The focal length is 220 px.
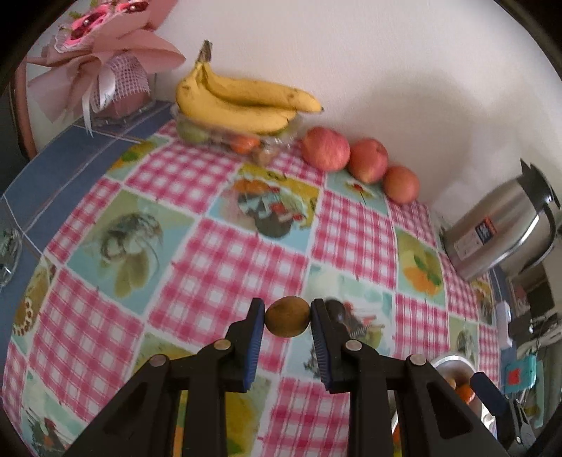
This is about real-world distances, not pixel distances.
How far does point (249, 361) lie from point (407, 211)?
0.397 metres

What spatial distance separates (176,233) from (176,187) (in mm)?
67

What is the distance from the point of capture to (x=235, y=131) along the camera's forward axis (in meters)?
0.248

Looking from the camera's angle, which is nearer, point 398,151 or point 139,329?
point 139,329

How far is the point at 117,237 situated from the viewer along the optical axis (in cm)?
17.5

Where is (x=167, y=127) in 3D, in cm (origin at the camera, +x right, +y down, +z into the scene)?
(-20.2, -20.6, 29.0)

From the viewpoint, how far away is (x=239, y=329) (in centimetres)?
9.1

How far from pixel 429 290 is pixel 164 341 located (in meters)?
0.339

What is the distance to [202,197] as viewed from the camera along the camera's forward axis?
0.231 meters

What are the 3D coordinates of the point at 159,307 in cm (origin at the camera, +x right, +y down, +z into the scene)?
(-10.9, 5.2, 16.0)

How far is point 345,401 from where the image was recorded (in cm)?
16.0

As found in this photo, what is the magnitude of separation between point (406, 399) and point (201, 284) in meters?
0.178

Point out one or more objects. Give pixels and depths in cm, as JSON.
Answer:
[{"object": "table", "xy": [225, 253], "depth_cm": 20.7}]

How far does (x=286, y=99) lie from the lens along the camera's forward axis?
0.256 metres

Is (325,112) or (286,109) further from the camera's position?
(325,112)

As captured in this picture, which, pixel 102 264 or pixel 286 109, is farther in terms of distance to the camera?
pixel 286 109

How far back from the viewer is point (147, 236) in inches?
7.40

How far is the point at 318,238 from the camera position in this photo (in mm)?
251
